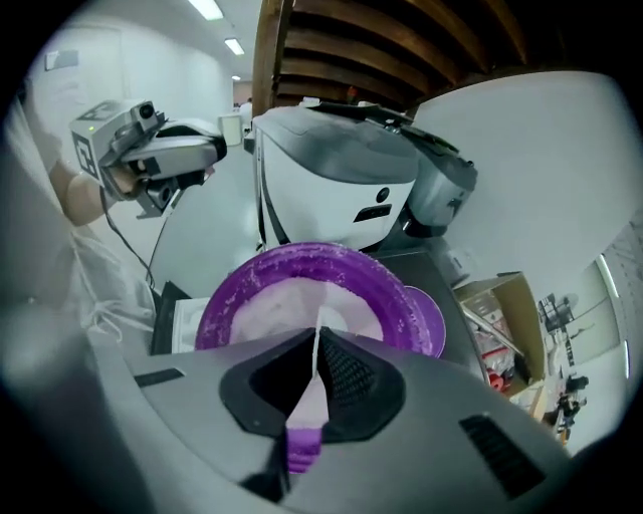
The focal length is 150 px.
**Question:** Give me the range from the camera to the point at (207, 314).
**Answer:** The point at (207, 314) has a depth from the camera of 97 mm.

**Question:** How far back from the lens is the point at (221, 232)?
**Answer:** In this image, the depth of the point at (221, 232) is roughly 1352 mm.

**Question:** checking depth order, the point at (216, 253) or the point at (247, 193) nearer the camera?
**Answer:** Between the point at (216, 253) and the point at (247, 193), the lens is nearest to the point at (216, 253).

**Question:** So how far away from us is the point at (388, 303) in this picture?
**Answer:** The range from the camera to the point at (388, 303) is 142 mm.

**Question:** Report the depth value at the point at (414, 199).
**Answer:** The camera's distance to the point at (414, 199) comes out to 752 mm.

**Question:** In this picture, how far from the camera is the point at (280, 290)?
**Answer:** The estimated depth of the point at (280, 290) from the camera is 153 mm.

